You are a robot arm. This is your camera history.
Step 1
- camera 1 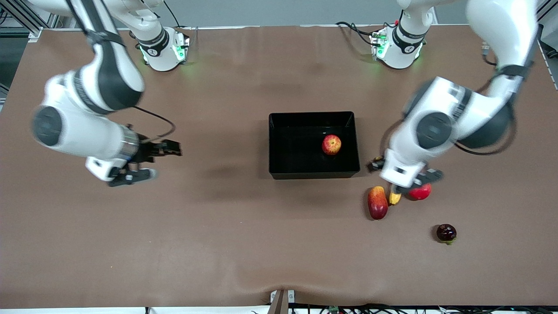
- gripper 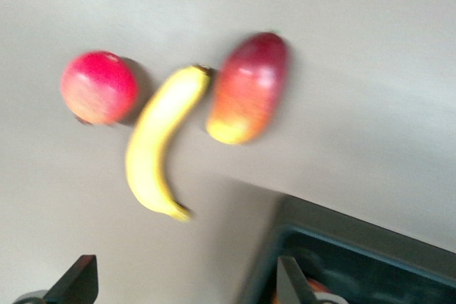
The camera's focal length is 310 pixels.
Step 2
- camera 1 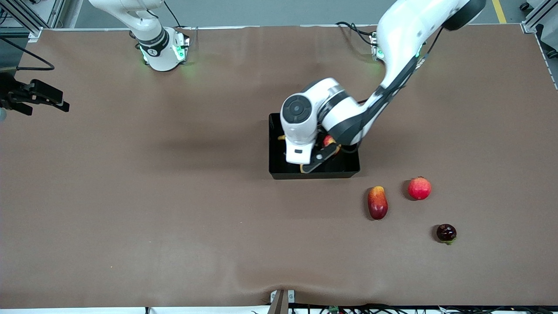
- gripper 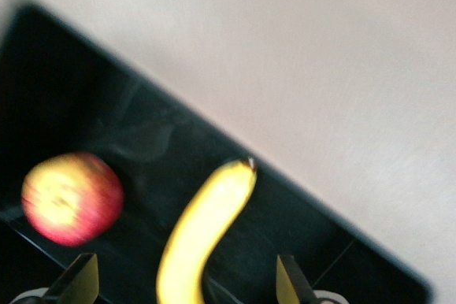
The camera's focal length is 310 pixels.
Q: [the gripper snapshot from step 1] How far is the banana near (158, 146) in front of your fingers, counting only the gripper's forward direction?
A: 19.4 cm.
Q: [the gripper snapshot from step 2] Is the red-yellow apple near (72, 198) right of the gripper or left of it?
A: Left.
